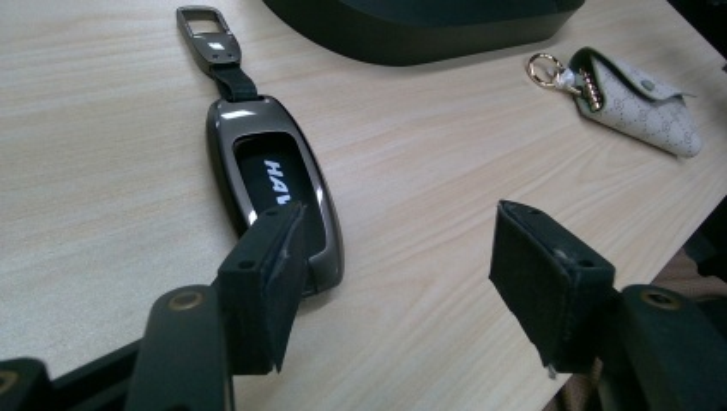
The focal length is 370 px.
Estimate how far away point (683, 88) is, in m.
0.376
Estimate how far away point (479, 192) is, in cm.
20.3
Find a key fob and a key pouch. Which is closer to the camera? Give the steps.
Key fob: pixel (268, 175), depth ~ 14.6 cm
Key pouch: pixel (621, 98), depth ~ 26.6 cm
Compare the depths: 14.6 < 26.6
Answer: key fob
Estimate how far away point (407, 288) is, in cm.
16.1
